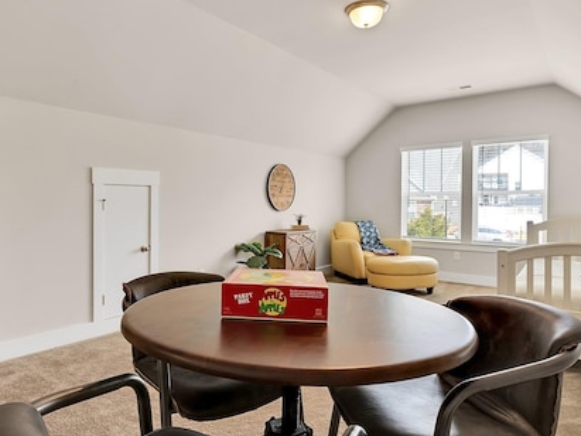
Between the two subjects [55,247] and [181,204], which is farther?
[181,204]

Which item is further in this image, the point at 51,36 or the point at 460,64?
the point at 460,64

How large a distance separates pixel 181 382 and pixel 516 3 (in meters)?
3.57

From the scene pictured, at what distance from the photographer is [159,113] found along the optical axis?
4.12 m

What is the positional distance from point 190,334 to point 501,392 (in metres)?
1.00

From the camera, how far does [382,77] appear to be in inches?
208

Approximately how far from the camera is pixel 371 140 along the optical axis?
7.26 metres

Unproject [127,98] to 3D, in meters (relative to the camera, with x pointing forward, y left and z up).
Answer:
(3.73, 1.41, 1.03)

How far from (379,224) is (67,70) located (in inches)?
204

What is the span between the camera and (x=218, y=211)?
501 cm

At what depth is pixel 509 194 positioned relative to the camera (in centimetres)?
629

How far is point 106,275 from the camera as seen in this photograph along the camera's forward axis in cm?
379

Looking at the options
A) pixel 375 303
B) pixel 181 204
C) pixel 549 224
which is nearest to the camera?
pixel 375 303

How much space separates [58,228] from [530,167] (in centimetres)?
574

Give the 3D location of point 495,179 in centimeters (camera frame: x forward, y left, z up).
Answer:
(639, -278, 53)

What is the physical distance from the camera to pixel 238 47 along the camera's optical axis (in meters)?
3.92

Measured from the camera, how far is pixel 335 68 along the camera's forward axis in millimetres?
4894

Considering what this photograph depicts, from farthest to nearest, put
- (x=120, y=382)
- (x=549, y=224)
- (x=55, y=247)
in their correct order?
(x=549, y=224)
(x=55, y=247)
(x=120, y=382)

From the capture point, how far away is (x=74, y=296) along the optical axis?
11.6 ft

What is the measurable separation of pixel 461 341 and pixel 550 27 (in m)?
3.67

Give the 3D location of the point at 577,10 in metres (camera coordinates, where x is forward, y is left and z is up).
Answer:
(3.25, -1.95, 1.42)

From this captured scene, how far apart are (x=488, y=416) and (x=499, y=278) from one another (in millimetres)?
2144

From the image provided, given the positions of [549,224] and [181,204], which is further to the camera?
[549,224]
